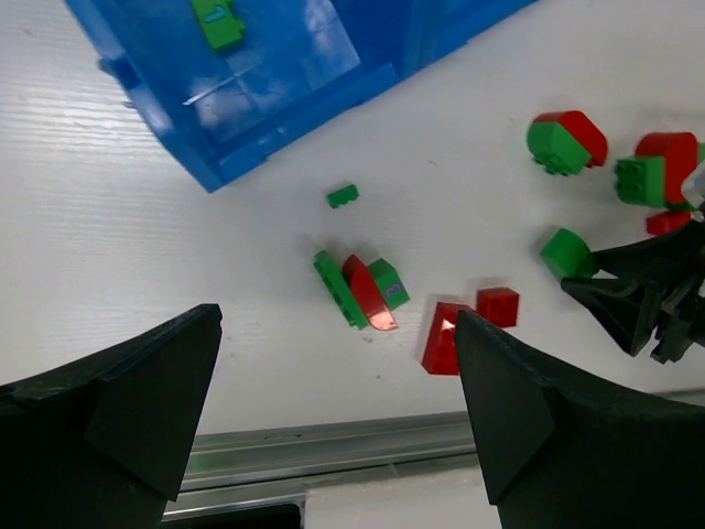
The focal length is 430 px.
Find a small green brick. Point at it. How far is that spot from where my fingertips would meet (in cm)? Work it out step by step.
Where the fingertips would meet: at (334, 317), depth ≈ 14.9 cm
Small green brick: at (343, 196), depth ≈ 33.4 cm
Ahead = object depth - fingertip depth = 33.4 - 14.9 = 18.5 cm
Right of the fingertips ≈ -0.1 cm
Down from the fingertips ≈ -7.2 cm
Distance = √(ahead² + right² + down²) = √(18.5² + (-0.1)² + (-7.2)²) = 19.9 cm
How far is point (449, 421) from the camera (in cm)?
43.8
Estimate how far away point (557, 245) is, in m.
0.369
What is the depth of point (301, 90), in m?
0.307
